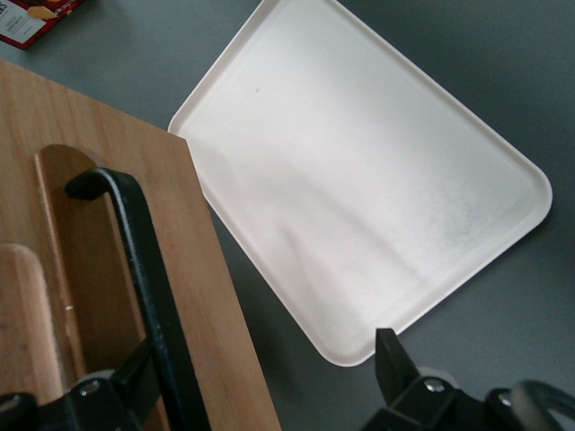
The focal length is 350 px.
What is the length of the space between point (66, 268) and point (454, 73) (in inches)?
13.80

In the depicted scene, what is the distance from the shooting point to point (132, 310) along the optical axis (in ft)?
0.530

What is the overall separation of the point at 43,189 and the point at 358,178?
280 millimetres

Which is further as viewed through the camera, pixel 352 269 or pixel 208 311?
pixel 352 269

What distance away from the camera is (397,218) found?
34.7 centimetres

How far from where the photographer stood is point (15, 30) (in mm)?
563

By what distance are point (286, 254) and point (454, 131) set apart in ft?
0.704

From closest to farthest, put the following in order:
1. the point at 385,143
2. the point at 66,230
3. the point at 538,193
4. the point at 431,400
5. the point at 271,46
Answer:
the point at 431,400, the point at 66,230, the point at 538,193, the point at 385,143, the point at 271,46

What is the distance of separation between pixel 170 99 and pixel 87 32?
0.721ft

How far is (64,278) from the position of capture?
0.465 ft

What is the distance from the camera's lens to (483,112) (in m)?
0.319

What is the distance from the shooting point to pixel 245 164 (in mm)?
422

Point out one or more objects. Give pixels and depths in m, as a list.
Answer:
- black handle (144, 268): 0.132 m

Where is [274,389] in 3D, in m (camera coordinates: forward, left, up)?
(0.396, 0.020, -0.199)

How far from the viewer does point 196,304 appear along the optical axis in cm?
20.1

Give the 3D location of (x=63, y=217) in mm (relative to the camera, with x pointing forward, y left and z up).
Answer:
(153, 102, -1)

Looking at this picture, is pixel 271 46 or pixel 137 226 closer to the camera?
pixel 137 226

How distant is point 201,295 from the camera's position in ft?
0.681
